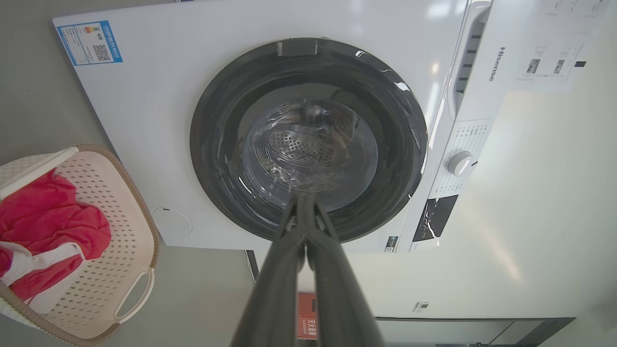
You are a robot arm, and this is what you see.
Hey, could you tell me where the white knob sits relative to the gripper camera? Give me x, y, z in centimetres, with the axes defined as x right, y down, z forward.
(35.8, -4.7, 55.8)
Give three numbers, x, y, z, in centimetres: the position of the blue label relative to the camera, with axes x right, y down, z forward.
(-42.9, -27.5, 43.6)
